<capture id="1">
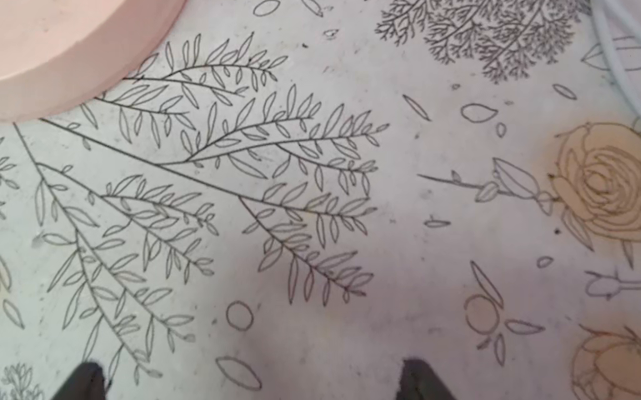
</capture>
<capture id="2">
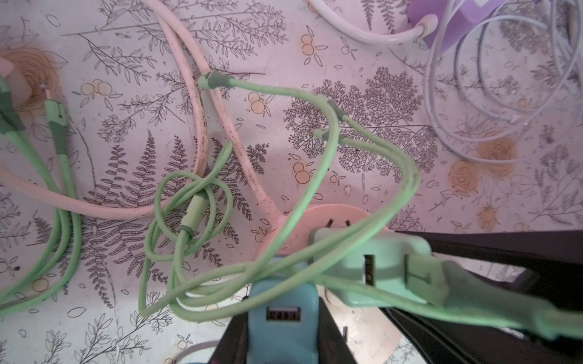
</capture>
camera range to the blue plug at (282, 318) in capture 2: 7 cm
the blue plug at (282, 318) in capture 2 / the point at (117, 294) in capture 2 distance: 13 cm
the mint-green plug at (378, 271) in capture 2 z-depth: 8 cm
